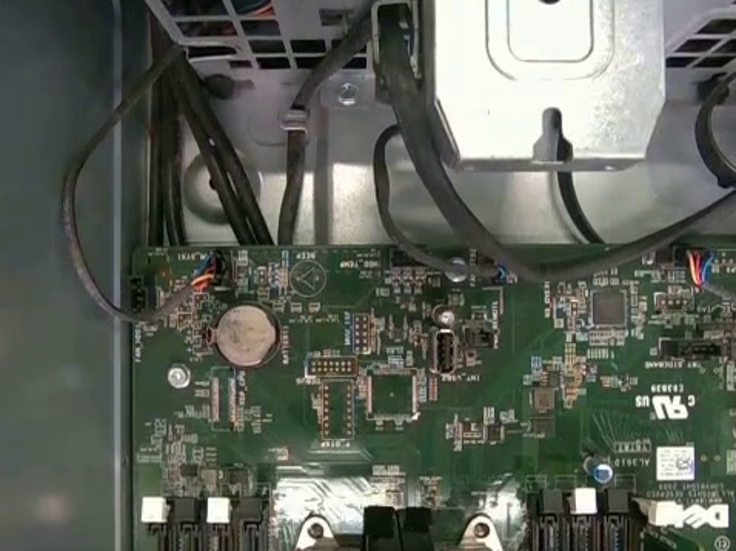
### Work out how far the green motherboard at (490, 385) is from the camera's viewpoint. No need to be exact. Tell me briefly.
About 21 centimetres.

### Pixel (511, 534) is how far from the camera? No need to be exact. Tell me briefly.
Approximately 20 centimetres.

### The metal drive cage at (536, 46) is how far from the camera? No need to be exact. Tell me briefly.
It's 13 centimetres away.

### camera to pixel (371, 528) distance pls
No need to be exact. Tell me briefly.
Roughly 14 centimetres from the viewpoint.

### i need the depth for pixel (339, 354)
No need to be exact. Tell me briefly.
Looks like 21 centimetres.

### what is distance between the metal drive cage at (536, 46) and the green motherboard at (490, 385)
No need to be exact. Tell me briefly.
roughly 12 centimetres

